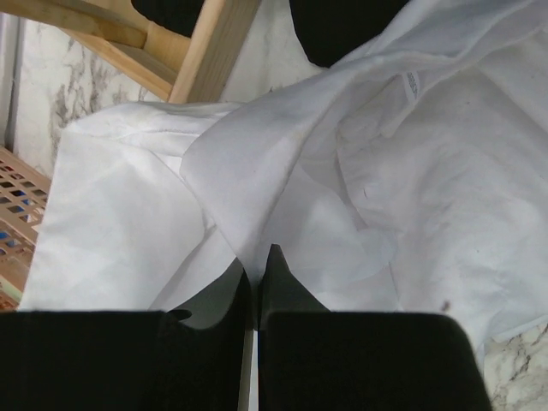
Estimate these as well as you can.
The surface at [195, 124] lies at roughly 17 centimeters from the camera.
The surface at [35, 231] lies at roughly 37 centimeters from the camera.
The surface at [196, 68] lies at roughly 27 centimeters from the camera.
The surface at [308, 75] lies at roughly 29 centimeters from the camera.
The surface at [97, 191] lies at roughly 21 centimeters from the camera.
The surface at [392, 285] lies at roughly 24 centimeters from the camera.
